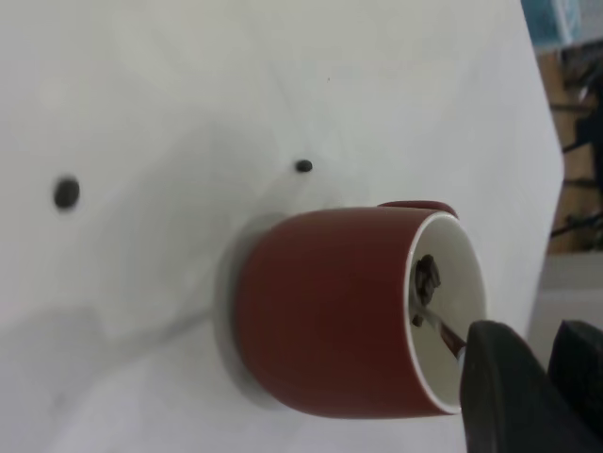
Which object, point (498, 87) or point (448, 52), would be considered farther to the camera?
point (498, 87)

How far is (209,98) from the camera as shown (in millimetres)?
253

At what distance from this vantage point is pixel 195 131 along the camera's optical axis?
0.246 metres

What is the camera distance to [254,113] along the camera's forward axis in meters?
0.277

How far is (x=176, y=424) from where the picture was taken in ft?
0.751

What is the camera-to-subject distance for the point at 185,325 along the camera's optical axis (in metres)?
0.234

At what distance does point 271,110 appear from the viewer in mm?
286

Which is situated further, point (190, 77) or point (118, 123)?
point (190, 77)

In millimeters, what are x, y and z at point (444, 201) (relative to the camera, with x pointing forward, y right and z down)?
(443, 104, -24)

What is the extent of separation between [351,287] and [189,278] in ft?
0.231

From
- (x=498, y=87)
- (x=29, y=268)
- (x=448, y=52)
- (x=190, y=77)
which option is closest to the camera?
(x=29, y=268)

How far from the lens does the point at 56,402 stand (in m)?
0.192

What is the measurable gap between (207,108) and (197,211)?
0.153 feet

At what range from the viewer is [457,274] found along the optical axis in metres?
0.258

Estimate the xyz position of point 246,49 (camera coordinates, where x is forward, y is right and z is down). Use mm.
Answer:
(274, -29, -87)

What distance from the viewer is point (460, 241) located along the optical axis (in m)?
0.249

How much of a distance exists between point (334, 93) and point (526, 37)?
0.412 m

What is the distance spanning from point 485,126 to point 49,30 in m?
0.414

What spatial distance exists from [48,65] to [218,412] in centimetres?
15.0

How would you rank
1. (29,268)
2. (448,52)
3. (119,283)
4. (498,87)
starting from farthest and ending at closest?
(498,87) → (448,52) → (119,283) → (29,268)

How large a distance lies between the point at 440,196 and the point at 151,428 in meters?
0.288

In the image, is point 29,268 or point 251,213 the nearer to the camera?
point 29,268

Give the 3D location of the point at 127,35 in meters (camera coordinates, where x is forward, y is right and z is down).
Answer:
(0.221, -0.068, -0.075)
